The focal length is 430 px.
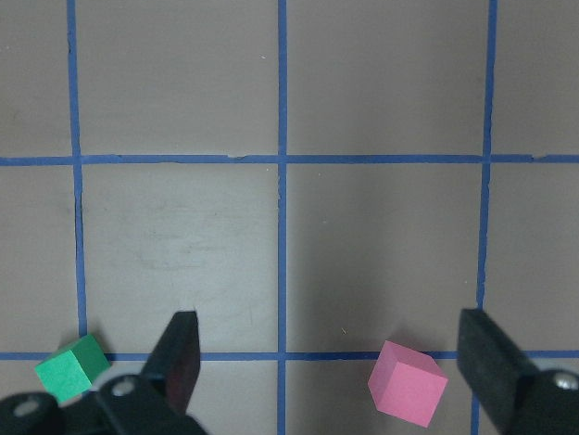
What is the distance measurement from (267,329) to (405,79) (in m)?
0.336

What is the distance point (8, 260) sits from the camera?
517 mm

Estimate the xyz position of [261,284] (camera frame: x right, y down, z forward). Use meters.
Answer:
(-0.033, 0.080, 0.519)

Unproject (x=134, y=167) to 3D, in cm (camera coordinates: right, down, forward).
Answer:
(-18.0, -5.8, 50.6)

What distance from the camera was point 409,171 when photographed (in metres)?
0.505

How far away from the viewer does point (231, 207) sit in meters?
0.510

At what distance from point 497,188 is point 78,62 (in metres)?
0.506

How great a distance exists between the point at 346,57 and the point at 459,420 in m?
0.459

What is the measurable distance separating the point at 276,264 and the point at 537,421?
44.0 cm

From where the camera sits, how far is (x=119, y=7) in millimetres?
488

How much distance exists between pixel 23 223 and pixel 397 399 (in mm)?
472

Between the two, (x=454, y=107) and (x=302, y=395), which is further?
(x=302, y=395)

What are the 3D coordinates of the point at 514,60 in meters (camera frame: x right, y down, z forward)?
(0.259, -0.180, 0.491)

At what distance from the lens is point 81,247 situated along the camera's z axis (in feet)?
1.692

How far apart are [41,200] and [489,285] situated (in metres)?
0.540

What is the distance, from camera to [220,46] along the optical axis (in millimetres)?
492

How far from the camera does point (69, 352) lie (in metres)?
0.486

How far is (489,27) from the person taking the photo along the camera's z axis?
0.487m

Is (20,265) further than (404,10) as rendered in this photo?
Yes

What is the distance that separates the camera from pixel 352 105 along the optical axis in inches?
19.58
